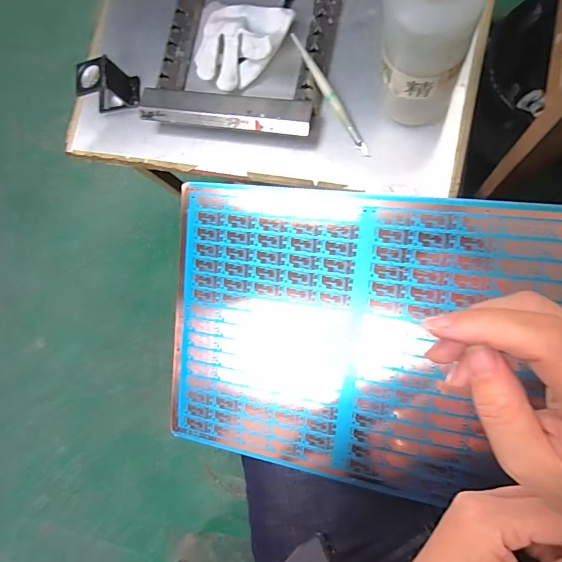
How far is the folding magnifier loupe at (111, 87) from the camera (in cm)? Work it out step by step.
Edge pixels: (75, 84), (140, 84)
True size across the view: about 7.7 cm
Size in the image = 140 - 75 = 65 px
Focal length: about 400 px
Distance from the camera = focal length * true size / size in the image = 400 * 7.7 / 65 = 47.4 cm
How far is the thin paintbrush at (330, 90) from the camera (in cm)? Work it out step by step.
Edge pixels: (290, 34), (369, 156)
True size across the view: about 15.5 cm
Size in the image = sqrt((369 - 290)^2 + (156 - 34)^2) = 145 px
Distance from the camera = focal length * true size / size in the image = 400 * 15.5 / 145 = 42.8 cm
